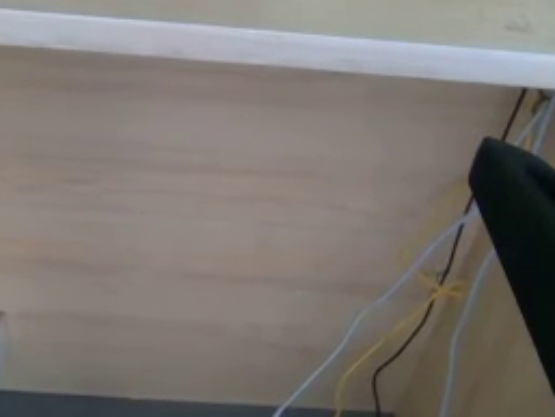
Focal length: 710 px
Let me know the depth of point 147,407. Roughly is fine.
Approx. 47 inches
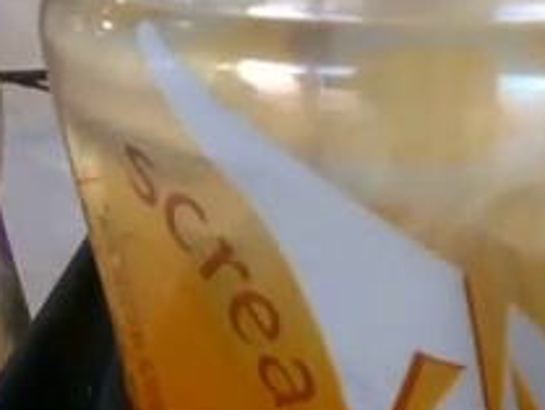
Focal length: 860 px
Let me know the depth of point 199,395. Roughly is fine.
Approx. 3 inches
